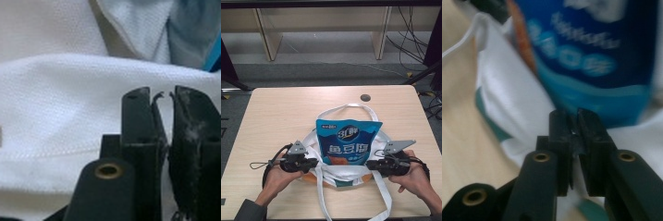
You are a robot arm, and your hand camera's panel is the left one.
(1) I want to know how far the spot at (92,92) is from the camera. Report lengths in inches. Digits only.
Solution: 4.8
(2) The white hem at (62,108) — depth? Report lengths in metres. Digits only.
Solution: 0.124
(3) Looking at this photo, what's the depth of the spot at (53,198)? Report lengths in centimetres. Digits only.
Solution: 10.9
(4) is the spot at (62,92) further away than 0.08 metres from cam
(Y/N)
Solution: Y.
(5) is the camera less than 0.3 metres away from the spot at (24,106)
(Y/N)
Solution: Y.
